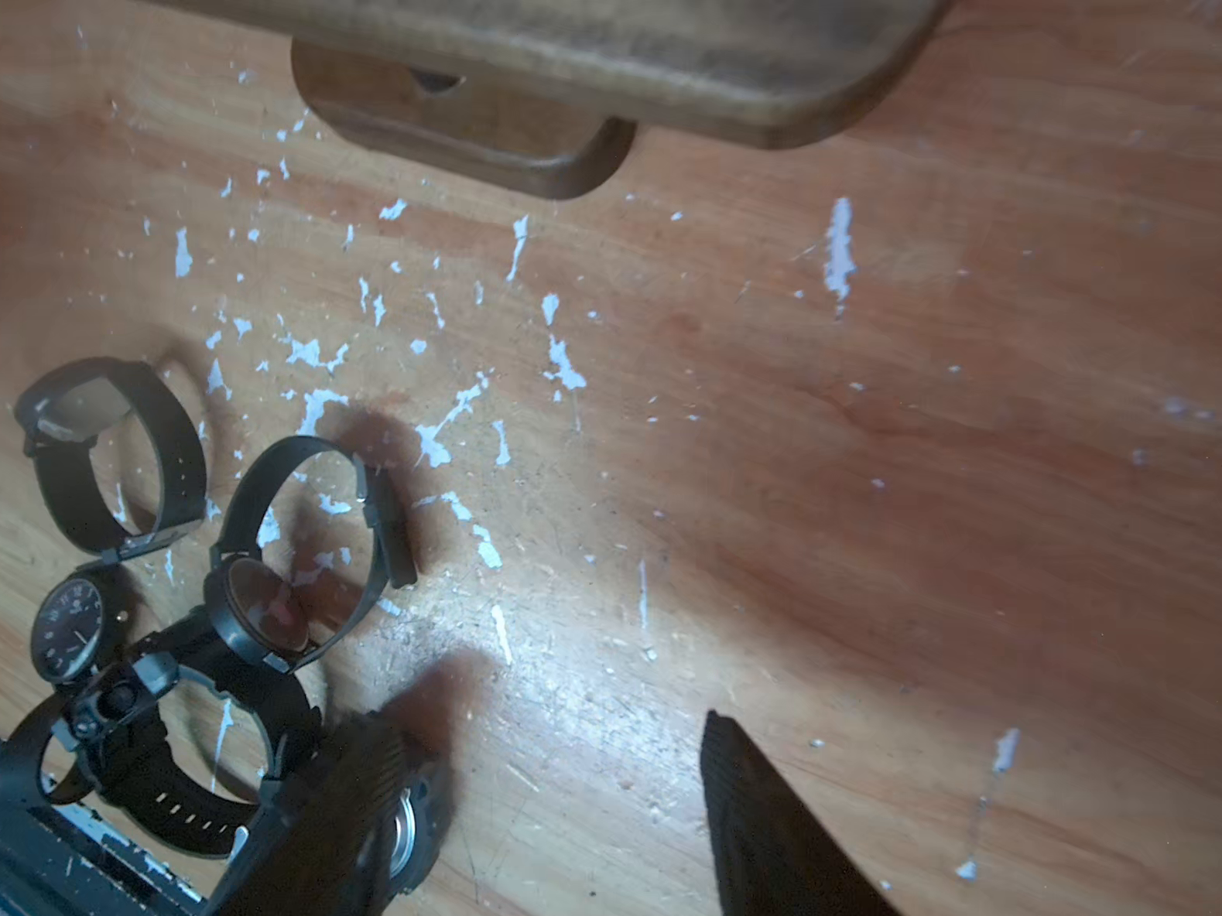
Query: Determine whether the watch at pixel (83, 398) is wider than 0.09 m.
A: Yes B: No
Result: B
